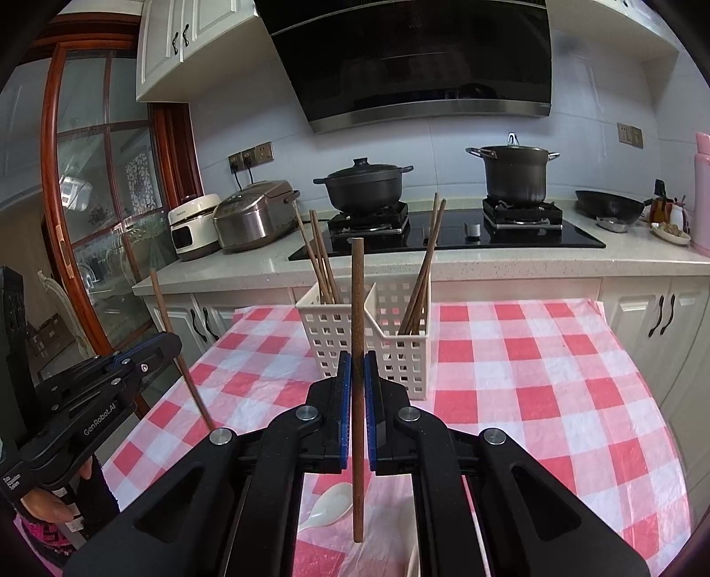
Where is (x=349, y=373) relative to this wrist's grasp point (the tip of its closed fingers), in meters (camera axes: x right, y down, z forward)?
(-0.004, -0.005, -0.023)

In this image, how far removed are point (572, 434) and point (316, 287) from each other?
1.248ft

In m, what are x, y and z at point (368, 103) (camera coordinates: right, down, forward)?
(0.039, -0.660, 0.788)

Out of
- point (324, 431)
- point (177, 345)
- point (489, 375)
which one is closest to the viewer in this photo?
point (324, 431)

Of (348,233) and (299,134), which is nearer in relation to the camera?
(348,233)

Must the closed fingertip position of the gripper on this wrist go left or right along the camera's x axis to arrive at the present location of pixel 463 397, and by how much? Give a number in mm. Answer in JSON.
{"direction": "right", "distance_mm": 138}

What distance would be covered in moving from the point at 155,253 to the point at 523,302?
5.577ft

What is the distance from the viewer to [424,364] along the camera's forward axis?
0.989 ft

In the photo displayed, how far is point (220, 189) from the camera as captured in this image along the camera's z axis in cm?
122.3

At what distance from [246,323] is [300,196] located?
28.61 inches

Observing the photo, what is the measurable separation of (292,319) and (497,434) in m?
0.566

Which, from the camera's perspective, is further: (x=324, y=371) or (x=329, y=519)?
(x=324, y=371)

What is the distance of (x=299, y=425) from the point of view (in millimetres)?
73

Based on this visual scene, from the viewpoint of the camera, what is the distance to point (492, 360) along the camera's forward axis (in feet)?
1.213

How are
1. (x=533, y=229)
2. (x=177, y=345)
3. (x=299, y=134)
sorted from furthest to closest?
1. (x=299, y=134)
2. (x=533, y=229)
3. (x=177, y=345)

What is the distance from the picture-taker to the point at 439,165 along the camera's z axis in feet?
3.086

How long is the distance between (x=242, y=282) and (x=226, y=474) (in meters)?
0.659

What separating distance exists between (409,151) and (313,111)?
15.61 inches

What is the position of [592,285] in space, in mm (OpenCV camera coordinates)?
(513, -17, 433)

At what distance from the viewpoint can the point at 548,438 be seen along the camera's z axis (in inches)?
8.83

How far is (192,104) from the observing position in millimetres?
1017

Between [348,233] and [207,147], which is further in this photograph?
[207,147]

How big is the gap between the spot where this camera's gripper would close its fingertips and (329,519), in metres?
0.199

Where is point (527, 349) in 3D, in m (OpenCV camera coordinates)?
(0.272, 0.090, 0.370)

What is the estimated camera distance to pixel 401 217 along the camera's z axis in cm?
73.1

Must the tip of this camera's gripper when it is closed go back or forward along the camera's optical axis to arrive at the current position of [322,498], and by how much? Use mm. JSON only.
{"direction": "forward", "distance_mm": 91}

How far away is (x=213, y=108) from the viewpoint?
1015 millimetres
